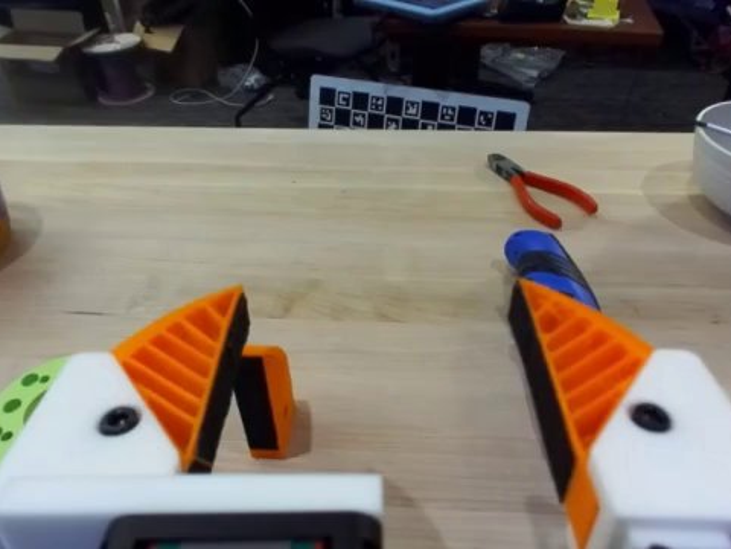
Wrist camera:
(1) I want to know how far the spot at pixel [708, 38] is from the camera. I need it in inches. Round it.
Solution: 129 in
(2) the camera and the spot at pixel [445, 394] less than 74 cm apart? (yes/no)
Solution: yes
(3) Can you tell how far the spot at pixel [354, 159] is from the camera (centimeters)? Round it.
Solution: 59 cm
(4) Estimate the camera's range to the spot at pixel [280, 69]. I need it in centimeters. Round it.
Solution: 323 cm
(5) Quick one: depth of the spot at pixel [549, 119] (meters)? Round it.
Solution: 2.70 m
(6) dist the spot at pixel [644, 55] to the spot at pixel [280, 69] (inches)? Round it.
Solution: 84 in
